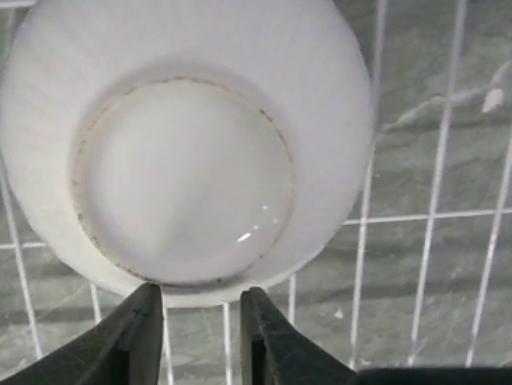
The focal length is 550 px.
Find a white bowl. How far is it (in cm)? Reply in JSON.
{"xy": [188, 125], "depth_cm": 13.0}
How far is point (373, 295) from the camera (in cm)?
27.9
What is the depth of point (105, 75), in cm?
12.9
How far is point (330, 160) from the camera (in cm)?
14.3
